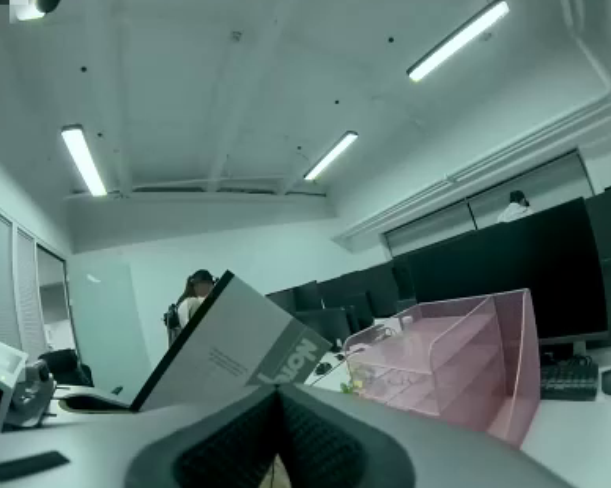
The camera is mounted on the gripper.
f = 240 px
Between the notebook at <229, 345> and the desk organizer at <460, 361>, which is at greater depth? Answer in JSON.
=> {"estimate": "desk organizer"}
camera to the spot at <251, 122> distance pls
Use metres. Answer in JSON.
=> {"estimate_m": 2.93}
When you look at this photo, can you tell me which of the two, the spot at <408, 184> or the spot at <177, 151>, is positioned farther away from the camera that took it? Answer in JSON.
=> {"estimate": "spot at <408, 184>"}
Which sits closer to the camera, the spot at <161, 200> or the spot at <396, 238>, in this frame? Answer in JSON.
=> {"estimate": "spot at <161, 200>"}
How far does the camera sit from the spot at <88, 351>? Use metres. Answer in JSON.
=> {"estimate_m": 2.21}
